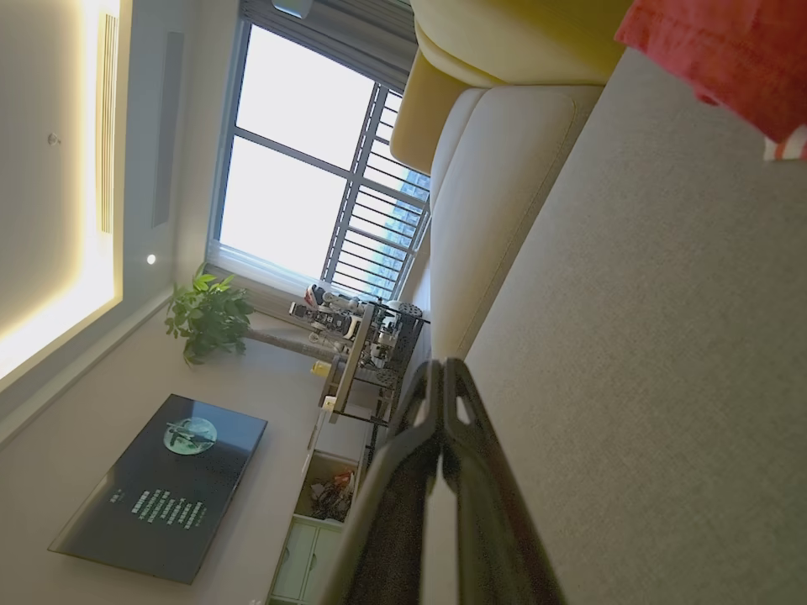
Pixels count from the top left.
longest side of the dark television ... 114 cm
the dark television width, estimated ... 77 cm
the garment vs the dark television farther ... The dark television
